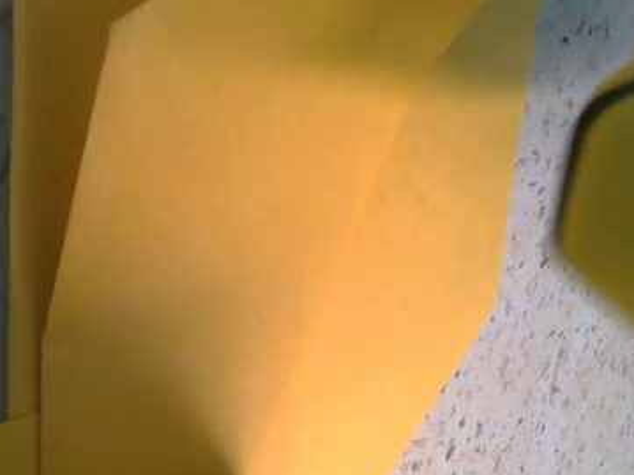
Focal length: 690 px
Please tell me the depth of the paper at (260,214) as seen from the camera. Measure in centimetres. Number only. 8.4
Nearer to camera: the spot at (539,357), or the spot at (403,452)? spot at (403,452)
I need the actual distance from the paper at (260,214) to the spot at (50,412), not the on-screen one. Measure in centimetres. Number only. 3.4
Is the spot at (525,444) further away from the camera than the spot at (193,424)? yes
the depth at the spot at (410,331)? Measure in centimetres. Number only. 11.6
How far from the camera would you say the spot at (458,249) is? Measure in centimetres. Number only. 12.1
